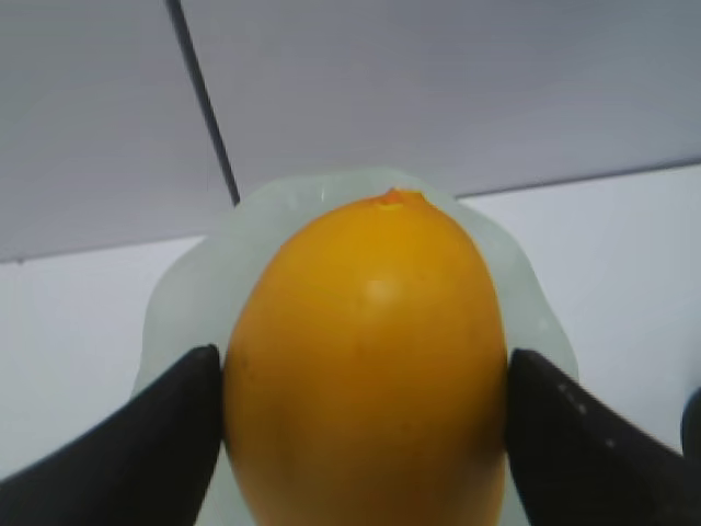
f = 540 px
What's nearer the camera in this picture, pixel (x=298, y=170) or pixel (x=126, y=70)?
=> pixel (x=126, y=70)
How far off is pixel (x=673, y=293) from whoever took this picture (inches)? Leave out the unit.
=> 13.3
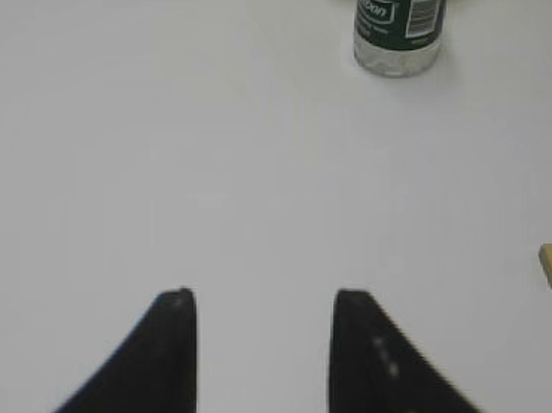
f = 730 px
What's nearer the camera in this picture, pixel (x=210, y=277) or pixel (x=411, y=373)?
=> pixel (x=411, y=373)
How far off is pixel (x=155, y=122) from whoever took this picture (inches)? Leave out the unit.
=> 18.4
